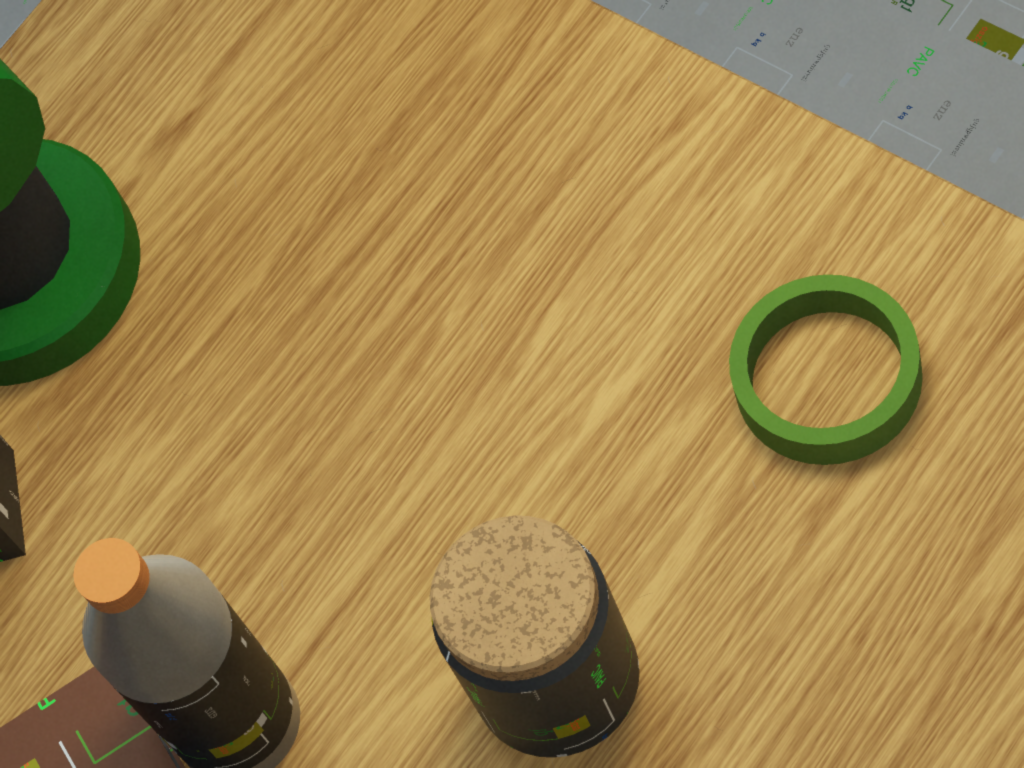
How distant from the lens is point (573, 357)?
1403mm

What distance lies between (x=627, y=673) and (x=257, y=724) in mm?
177

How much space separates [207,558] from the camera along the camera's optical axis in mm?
1393

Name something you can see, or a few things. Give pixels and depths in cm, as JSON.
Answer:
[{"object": "bottle", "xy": [184, 658], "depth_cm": 121.0}, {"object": "jar", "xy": [534, 636], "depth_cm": 121.2}]

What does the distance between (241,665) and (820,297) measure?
0.348 m

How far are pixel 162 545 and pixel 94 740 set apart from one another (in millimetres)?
123

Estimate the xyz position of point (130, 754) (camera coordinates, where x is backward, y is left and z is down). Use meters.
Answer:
(-1.314, 0.184, 0.178)

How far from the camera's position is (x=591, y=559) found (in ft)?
4.078

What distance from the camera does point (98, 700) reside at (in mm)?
1331

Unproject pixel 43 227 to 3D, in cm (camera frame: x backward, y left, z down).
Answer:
(-142.1, 24.4, -8.1)

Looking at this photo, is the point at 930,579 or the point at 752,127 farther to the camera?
the point at 752,127

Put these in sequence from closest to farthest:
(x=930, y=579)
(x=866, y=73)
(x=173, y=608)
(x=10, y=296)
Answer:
(x=173, y=608), (x=930, y=579), (x=10, y=296), (x=866, y=73)

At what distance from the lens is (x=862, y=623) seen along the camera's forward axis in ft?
4.294

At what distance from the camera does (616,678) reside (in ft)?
4.166

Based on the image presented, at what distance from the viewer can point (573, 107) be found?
57.88 inches

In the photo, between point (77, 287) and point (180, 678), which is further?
point (77, 287)

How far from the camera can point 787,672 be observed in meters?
1.305

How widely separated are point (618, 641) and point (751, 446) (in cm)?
15.2
